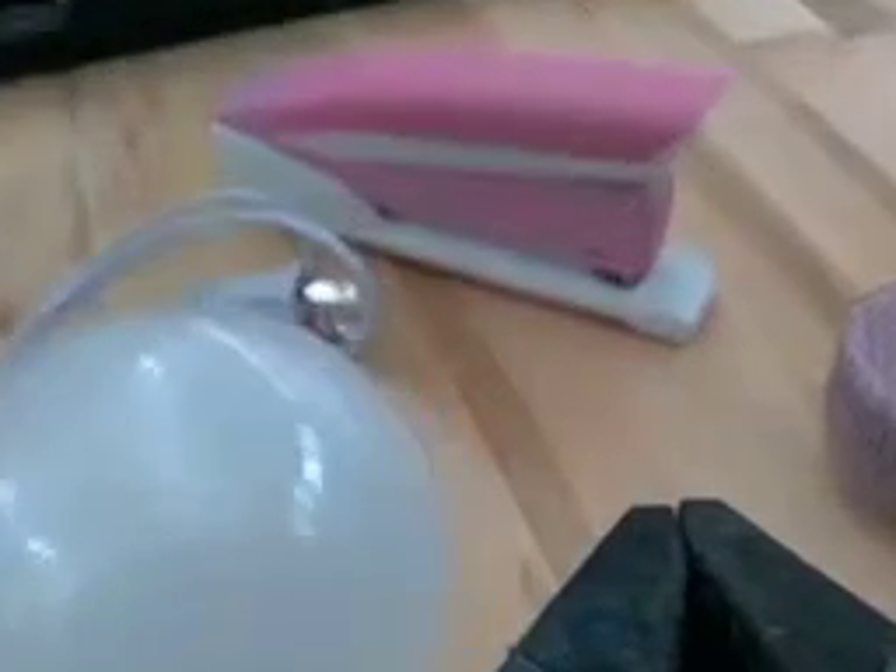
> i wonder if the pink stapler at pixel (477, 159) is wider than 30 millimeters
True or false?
true
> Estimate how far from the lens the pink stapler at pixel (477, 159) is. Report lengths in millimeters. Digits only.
303
